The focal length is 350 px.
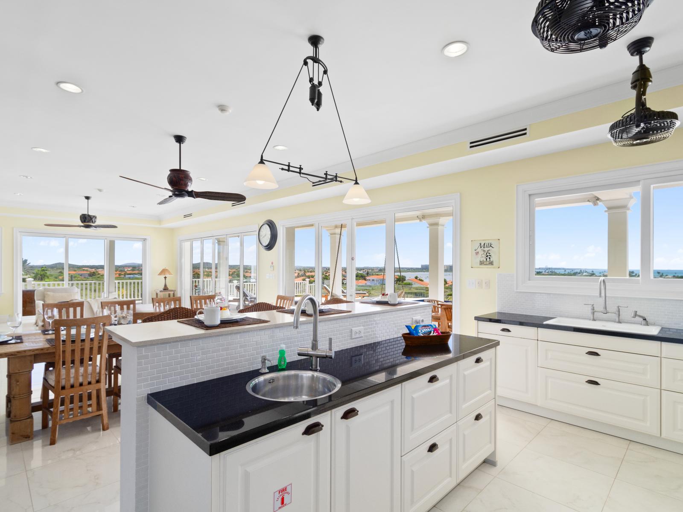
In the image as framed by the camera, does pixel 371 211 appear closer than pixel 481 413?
No

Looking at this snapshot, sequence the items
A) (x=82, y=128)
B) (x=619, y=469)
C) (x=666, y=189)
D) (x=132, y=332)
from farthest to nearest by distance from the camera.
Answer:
(x=82, y=128) → (x=666, y=189) → (x=619, y=469) → (x=132, y=332)

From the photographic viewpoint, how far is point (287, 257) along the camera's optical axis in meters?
6.61

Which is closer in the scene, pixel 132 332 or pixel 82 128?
pixel 132 332

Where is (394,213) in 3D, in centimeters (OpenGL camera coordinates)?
(73, 58, -487)

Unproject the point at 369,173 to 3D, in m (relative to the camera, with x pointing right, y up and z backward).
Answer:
(0.36, 1.05, -4.47)

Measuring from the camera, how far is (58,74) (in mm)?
2518

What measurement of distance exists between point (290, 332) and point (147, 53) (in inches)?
79.6

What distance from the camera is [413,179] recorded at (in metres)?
4.51

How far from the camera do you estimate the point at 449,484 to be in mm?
2057

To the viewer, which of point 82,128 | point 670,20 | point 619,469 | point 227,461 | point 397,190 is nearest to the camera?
point 227,461

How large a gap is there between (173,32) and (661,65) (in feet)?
10.6

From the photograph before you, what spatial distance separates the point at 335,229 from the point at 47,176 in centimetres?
444

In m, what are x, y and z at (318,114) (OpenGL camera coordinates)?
(-0.21, 1.30, -3.20)

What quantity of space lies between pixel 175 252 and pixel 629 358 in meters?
10.1

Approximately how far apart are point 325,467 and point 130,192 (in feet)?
21.8

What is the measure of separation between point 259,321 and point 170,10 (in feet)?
5.79

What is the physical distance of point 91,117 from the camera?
3254 mm

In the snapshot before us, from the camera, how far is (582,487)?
2219mm

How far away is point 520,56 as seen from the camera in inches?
91.4

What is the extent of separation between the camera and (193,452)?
1191mm

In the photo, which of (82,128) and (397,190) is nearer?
(82,128)

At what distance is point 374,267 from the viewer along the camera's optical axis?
16.9ft
